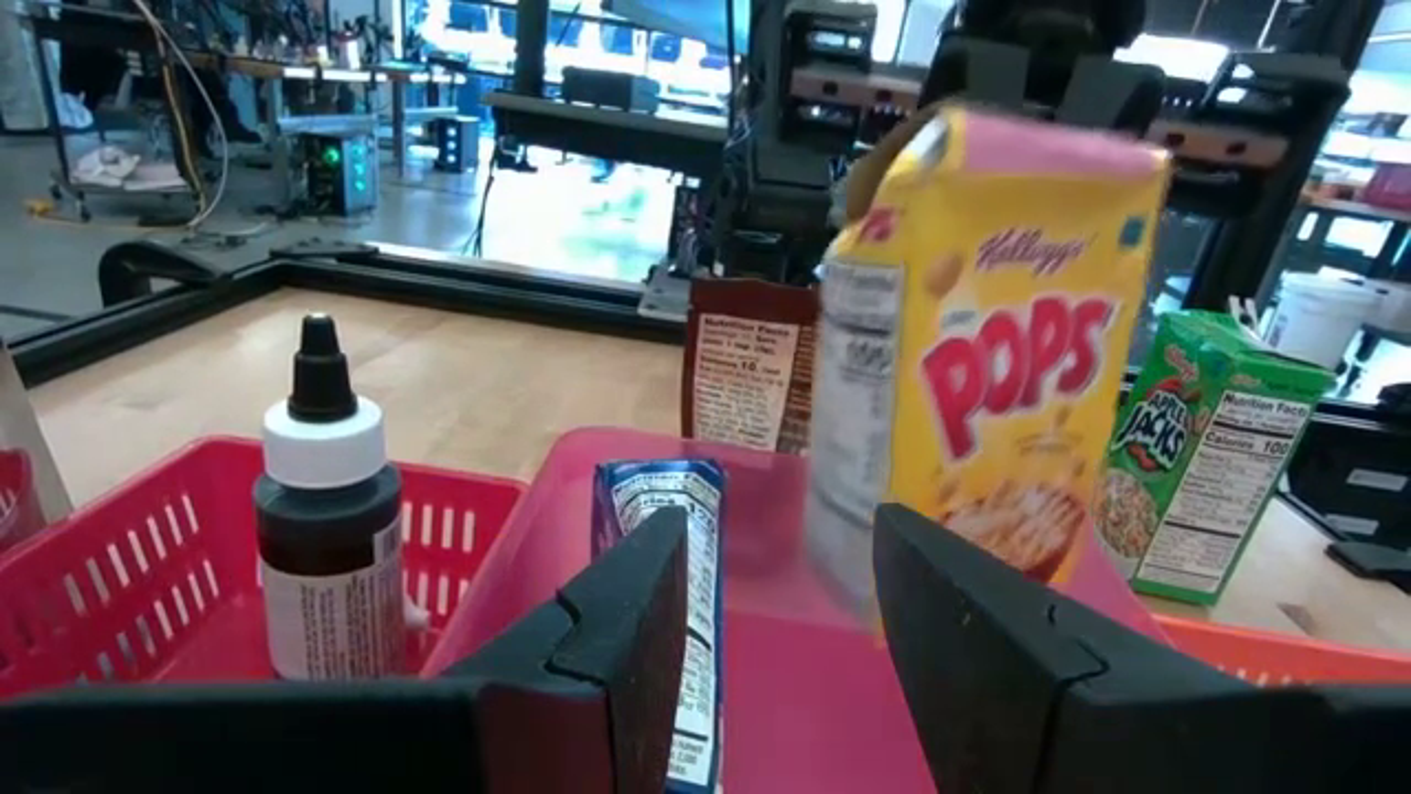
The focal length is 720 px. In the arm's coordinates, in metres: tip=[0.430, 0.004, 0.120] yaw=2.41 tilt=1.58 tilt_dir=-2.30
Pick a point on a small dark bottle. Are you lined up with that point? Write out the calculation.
Small dark bottle: at (327, 530)
Going straight down, the gripper lands at: (729, 769)
Error right in the picture ≈ -0.100 m
Error up in the picture ≈ 0.056 m
Picture right, in the arm's axes = (cos(yaw), sin(yaw)) = (cos(2.41), sin(2.41)) = (-0.744, 0.668)
Picture up, in the arm's axes = (-sin(yaw), cos(yaw)) = (-0.668, -0.744)
Move = error right · picture right + error up · picture up = -0.100 · (-0.744, 0.668) + 0.056 · (-0.668, -0.744) = (0.037, -0.108) m
Target = tip + move = (0.430, 0.004) + (0.037, -0.108) = (0.467, -0.104) m
Length of the move = √(0.037² + (-0.108)²) = 0.114 m
Lined up (within 0.02 m)? 0.114 ≥ 0.02, so no
